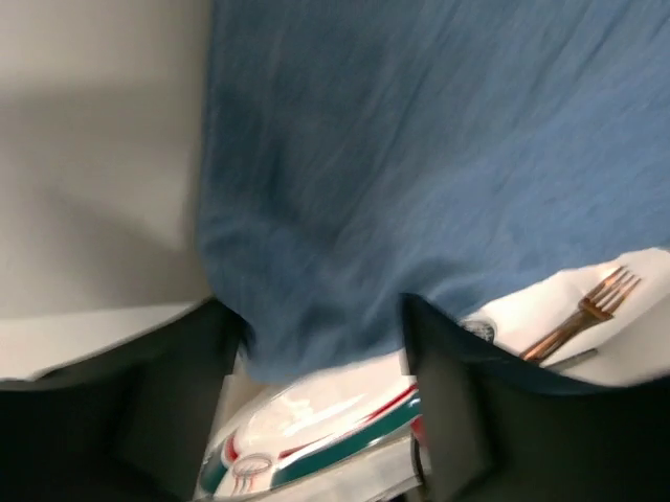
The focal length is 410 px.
How deep is the cloth located at (452, 152) relative to the fingertips, in the gripper's pointing direction (centimetres)?
Answer:
3 centimeters
How deep is the copper fork relative to the fingertips, in the gripper's pointing direction (centimetres)?
Answer:
16 centimeters
Sideways adjustment for the copper fork (centimetres)?
Answer:
Right by 29 centimeters
